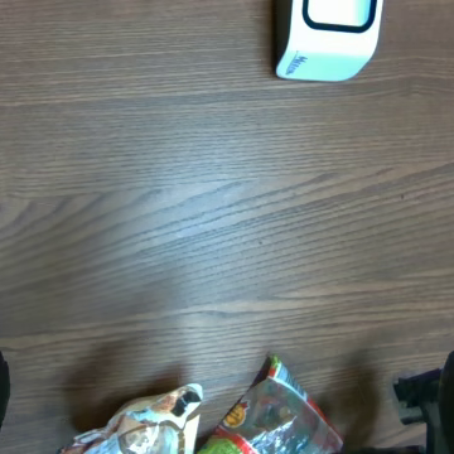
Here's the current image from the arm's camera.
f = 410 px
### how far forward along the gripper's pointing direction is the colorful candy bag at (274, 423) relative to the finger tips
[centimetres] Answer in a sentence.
The approach-axis offset between the TCP and the colorful candy bag at (274, 423) is 21.0 cm.

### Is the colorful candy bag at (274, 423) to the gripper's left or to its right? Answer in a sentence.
With the gripper as reference, the colorful candy bag at (274, 423) sits to the right.

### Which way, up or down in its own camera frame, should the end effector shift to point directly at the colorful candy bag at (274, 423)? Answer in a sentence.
The gripper, to aim squarely at the colorful candy bag at (274, 423), must move in the image down.

